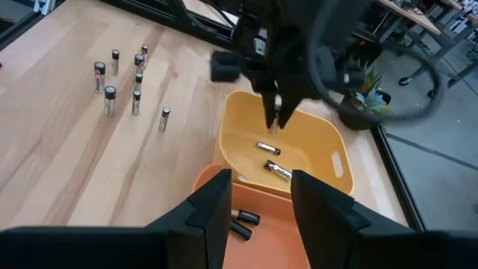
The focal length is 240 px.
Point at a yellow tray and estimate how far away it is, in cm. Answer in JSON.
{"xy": [309, 142], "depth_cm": 42.4}
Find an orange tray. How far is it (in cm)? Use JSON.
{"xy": [272, 249], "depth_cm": 31.2}
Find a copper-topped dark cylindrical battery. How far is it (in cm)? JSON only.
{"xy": [137, 93], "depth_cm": 33.4}
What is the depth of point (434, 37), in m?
2.79
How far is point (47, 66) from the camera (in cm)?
35.1
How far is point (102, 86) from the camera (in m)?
0.36
